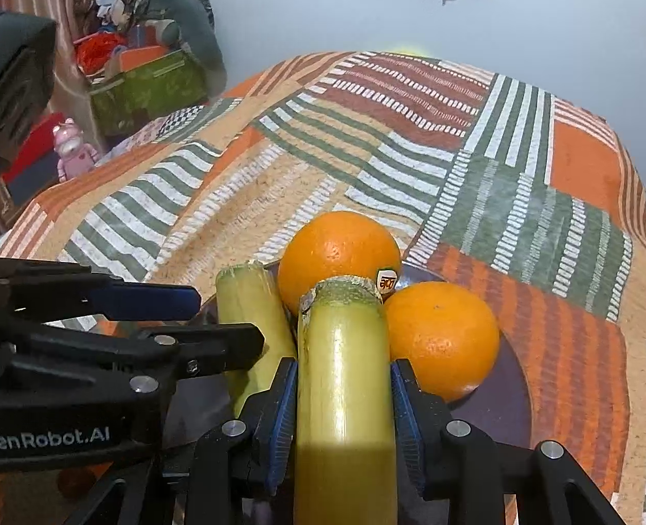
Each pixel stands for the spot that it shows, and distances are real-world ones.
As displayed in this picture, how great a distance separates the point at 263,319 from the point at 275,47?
1368 millimetres

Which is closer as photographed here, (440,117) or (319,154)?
(319,154)

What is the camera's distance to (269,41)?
1110 mm

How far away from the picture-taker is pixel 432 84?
373 mm

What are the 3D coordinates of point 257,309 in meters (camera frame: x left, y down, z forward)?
(0.032, 0.022, 0.153)

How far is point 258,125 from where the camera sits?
0.970ft

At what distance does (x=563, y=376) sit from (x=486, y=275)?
9.4 centimetres

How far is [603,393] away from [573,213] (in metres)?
0.186

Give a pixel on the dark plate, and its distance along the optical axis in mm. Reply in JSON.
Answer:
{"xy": [506, 404], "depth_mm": 129}

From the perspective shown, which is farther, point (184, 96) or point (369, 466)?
point (184, 96)

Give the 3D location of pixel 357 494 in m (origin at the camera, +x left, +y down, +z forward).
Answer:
(-0.009, 0.069, 0.076)

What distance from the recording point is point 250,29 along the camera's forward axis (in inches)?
42.81

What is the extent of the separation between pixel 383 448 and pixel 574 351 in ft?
0.525

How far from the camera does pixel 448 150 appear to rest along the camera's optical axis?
0.310m

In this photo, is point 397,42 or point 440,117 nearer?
point 440,117

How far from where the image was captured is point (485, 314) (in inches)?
5.07

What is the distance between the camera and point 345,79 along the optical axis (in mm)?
358

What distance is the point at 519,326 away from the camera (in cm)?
17.4
